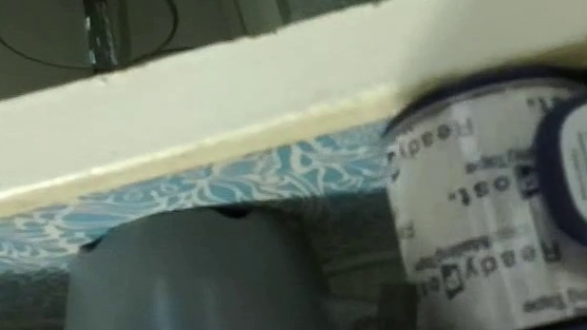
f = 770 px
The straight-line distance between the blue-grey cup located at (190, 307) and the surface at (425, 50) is 80 mm.
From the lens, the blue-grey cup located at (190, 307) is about 184 mm away.
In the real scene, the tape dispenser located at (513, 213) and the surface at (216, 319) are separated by 75 mm, point to point.
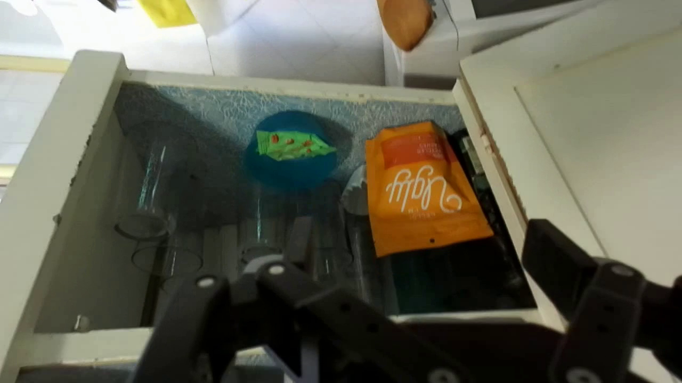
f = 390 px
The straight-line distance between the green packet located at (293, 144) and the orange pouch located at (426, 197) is 177 mm.
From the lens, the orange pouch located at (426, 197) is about 487 mm away.
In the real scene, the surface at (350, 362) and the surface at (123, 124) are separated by 504 mm, point to point.
